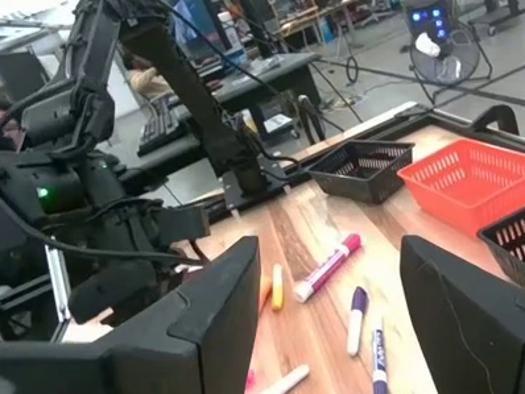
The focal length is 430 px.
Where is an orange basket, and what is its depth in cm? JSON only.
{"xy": [476, 181], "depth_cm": 58.4}
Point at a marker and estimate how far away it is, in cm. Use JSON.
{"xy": [311, 283], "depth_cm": 50.9}
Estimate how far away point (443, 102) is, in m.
3.313
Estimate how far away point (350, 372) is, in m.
0.393
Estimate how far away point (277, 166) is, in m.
0.859
